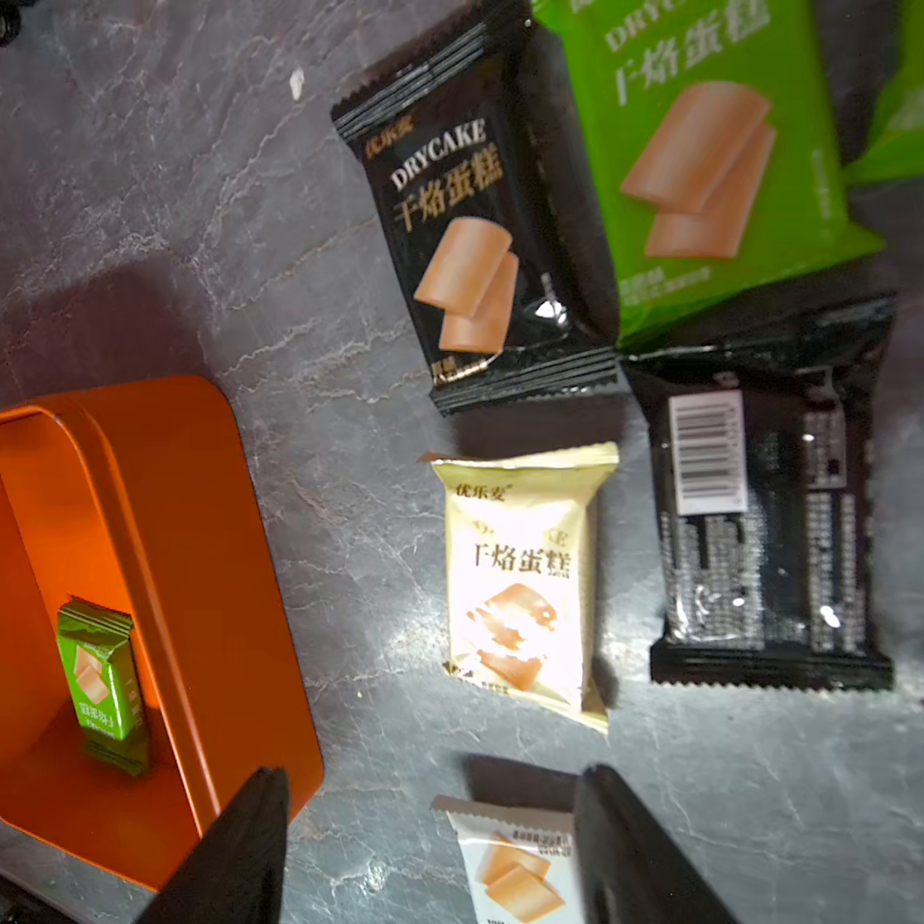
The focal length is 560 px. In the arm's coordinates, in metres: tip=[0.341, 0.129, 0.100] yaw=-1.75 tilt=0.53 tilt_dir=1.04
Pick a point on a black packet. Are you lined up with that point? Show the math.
Black packet: at (757, 405)
Going straight down, the gripper lands at: (557, 609)
Error right in the image ≈ 0.040 m
Error up in the image ≈ 0.057 m
Image right, in the arm's axes = (cos(yaw), sin(yaw)) = (cos(-1.75), sin(-1.75)) = (-0.178, -0.984)
Image up, in the arm's axes = (-sin(yaw), cos(yaw)) = (0.984, -0.178)
Move = error right × image right + error up × image up = 0.040 × (-0.178, -0.984) + 0.057 × (0.984, -0.178) = (0.049, -0.050) m
Goal = tip + move = (0.341, 0.129) + (0.049, -0.050) = (0.390, 0.079) m
Distance to move = √(0.049² + (-0.050)²) = 0.070 m
Lined up (within 0.02 m)? 0.070 ≥ 0.02, so no
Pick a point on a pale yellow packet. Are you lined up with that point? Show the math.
Pale yellow packet: at (520, 522)
Going straight down, the gripper lands at: (557, 609)
Error right in the image ≈ -0.012 m
Error up in the image ≈ 0.022 m
Image right, in the arm's axes = (cos(yaw), sin(yaw)) = (cos(-1.75), sin(-1.75)) = (-0.178, -0.984)
Image up, in the arm's axes = (-sin(yaw), cos(yaw)) = (0.984, -0.178)
Move = error right × image right + error up × image up = -0.012 × (-0.178, -0.984) + 0.022 × (0.984, -0.178) = (0.024, 0.008) m
Goal = tip + move = (0.341, 0.129) + (0.024, 0.008) = (0.365, 0.137) m
Distance to move = √(0.024² + 0.008²) = 0.025 m
Lined up (within 0.02 m)? 0.025 ≥ 0.02, so no
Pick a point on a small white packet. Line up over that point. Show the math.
Small white packet: at (520, 846)
Going straight down, the gripper lands at: (557, 609)
Error right in the image ≈ -0.008 m
Error up in the image ≈ -0.086 m
Image right, in the arm's axes = (cos(yaw), sin(yaw)) = (cos(-1.75), sin(-1.75)) = (-0.178, -0.984)
Image up, in the arm's axes = (-sin(yaw), cos(yaw)) = (0.984, -0.178)
Move = error right × image right + error up × image up = -0.008 × (-0.178, -0.984) + (-0.086) × (0.984, -0.178) = (-0.083, 0.023) m
Goal = tip + move = (0.341, 0.129) + (-0.083, 0.023) = (0.258, 0.152) m
Distance to move = √((-0.083)² + 0.023²) = 0.086 m
Lined up before the move (within 0.02 m)? 0.086 ≥ 0.02, so no
